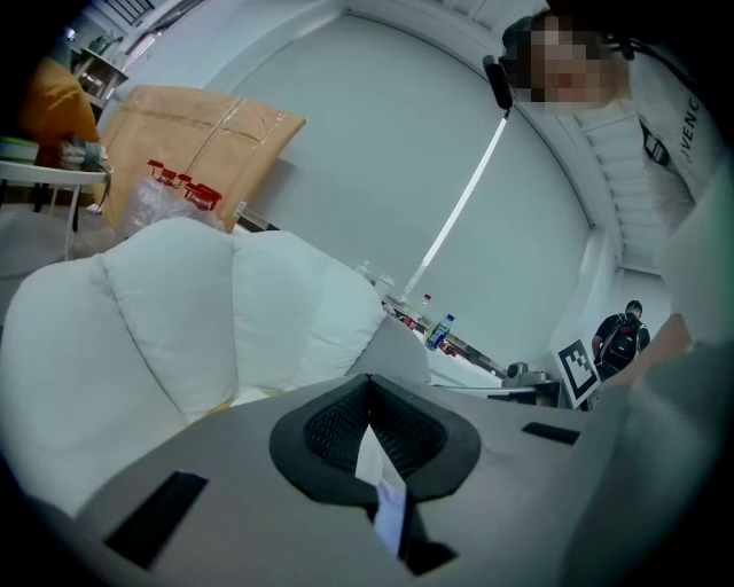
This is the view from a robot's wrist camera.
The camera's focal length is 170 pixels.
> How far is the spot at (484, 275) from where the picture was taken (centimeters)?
113.4
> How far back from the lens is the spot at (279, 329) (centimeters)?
36.3
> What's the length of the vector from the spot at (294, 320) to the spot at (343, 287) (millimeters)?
174
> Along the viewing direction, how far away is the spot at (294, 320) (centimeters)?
39.0
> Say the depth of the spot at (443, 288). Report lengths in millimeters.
1108
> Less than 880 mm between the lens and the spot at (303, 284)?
Yes.
